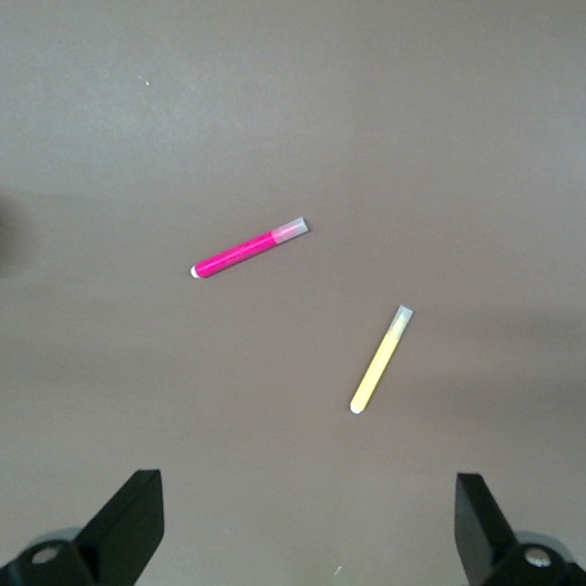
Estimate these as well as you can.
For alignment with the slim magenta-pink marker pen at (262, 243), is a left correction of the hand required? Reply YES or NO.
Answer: YES.
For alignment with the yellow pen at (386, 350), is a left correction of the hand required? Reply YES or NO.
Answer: NO.
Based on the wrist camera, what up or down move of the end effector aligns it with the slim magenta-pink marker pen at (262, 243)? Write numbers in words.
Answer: Eight centimetres up.
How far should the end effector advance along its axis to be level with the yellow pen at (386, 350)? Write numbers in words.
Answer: Thirty-eight centimetres.
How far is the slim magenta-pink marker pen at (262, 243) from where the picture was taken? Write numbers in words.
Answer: Fifty-two centimetres.
